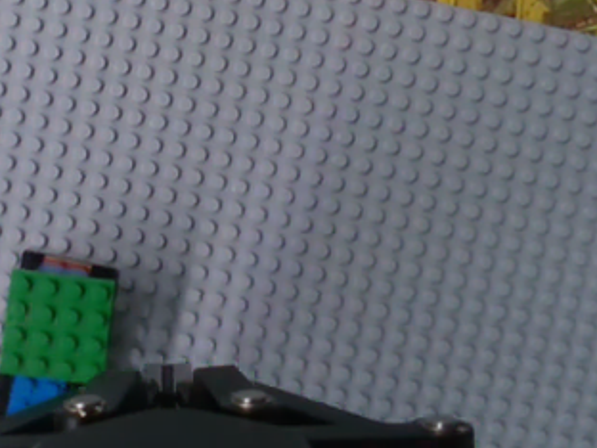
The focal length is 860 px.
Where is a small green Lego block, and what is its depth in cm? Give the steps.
Location: (60, 305)
Edges: (6, 321), (107, 333)
Size in pixels = √((107 - 6)² + (333 - 321)²) = 102 px
True size ≈ 3.1 cm
Distance from the camera = focal length · true size / size in pixels = 860 · 3.1 / 102 = 26.1 cm
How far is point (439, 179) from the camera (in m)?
0.295
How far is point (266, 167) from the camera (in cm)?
29.4
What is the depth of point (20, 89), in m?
0.291
